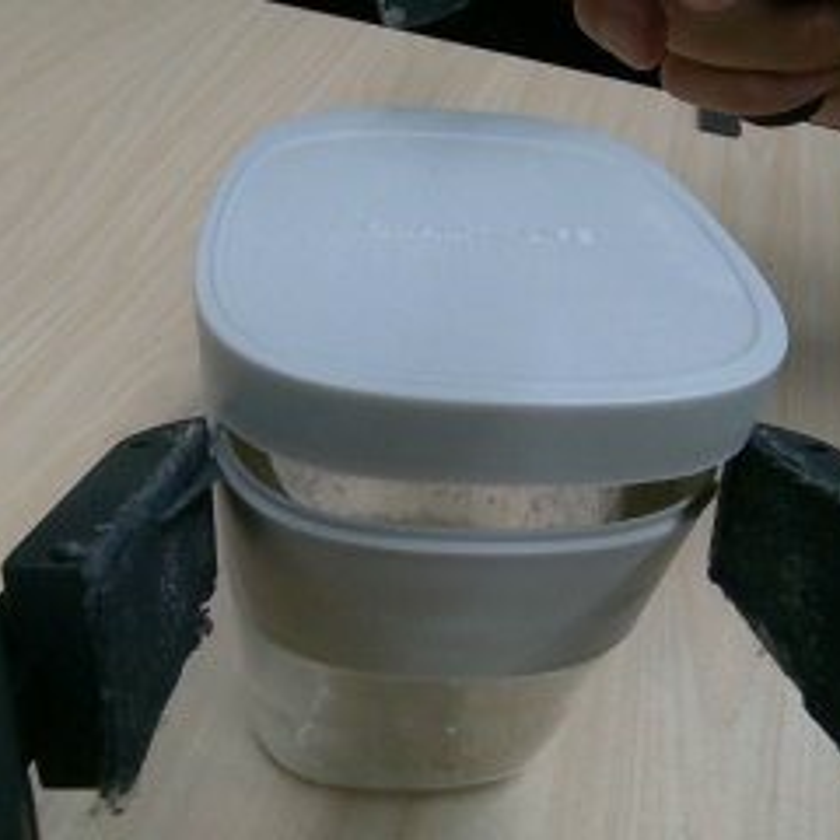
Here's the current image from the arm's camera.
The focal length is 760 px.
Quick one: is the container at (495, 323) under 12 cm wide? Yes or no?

Yes.

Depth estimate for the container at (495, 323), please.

7.9 cm.

